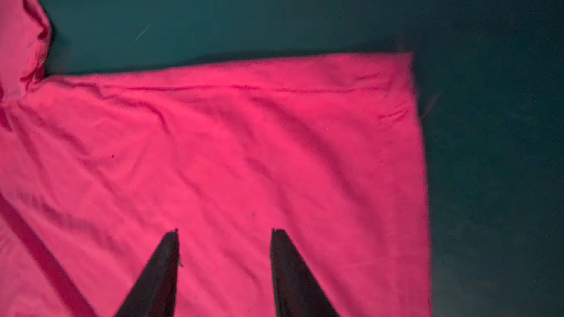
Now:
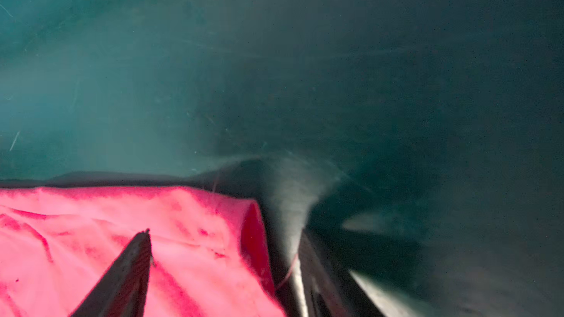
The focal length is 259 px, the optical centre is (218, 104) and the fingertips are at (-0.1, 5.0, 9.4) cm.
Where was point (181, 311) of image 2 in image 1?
[317, 145]
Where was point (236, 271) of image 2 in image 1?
[386, 104]
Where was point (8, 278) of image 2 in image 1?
[101, 155]
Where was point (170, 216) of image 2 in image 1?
[325, 72]
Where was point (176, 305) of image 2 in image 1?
[312, 144]
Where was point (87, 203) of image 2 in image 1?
[236, 70]
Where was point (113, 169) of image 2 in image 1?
[258, 48]
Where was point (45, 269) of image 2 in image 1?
[154, 141]
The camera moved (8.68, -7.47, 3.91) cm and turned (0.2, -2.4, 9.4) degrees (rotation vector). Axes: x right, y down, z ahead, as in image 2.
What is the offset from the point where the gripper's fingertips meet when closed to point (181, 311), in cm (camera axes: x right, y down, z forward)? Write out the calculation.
In image 1: (317, 145)
Lens distortion: small
Corrected for the turn = (317, 145) rotated by (-0.2, 2.4, -9.4) degrees = (335, 129)
Shift in y = 129 − 311 = -182 px
Pixels from centre = 129 − 104 = 25 px
Depth = (focal length × move down − pixels from centre × move ahead) ÷ shift = (259 × (-7.47) − 25 × 3.91) ÷ (-182) = (-1934.73 − 97.75) ÷ (-182) = -2032.48 ÷ (-182) = 11.2 cm
Right of the camera ≈ -1.6 cm
Down from the camera ≈ 8.4 cm
From the fingertips = (right, down, depth) − fingertips = (-1.6, 8.4, 11.2) − (-0.1, 5.0, 9.4) = (-1.5, 3.4, 1.8) cm
Between the fingers? no
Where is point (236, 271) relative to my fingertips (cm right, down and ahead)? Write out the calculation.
In image 1: (386, 104)
Lens distortion: small
Corrected for the turn = (386, 104) rotated by (-0.2, 2.4, -9.4) degrees = (400, 76)
Shift in y = 76 − 271 = -195 px
Pixels from centre = 76 − 104 = -28 px
Depth = (focal length × move down − pixels from centre × move ahead) ÷ shift = (259 × (-7.47) − (-28) × 3.91) ÷ (-195) = (-1934.73 − (-109.48)) ÷ (-195) = -1825.25 ÷ (-195) = 9.4 cm
Right of the camera ≈ 0.7 cm
Down from the camera ≈ 5.7 cm
From the fingertips = (right, down, depth) − fingertips = (0.7, 5.7, 9.4) − (-0.1, 5.0, 9.4) = (0.8, 0.7, 0.0) cm
Between the fingers? yes
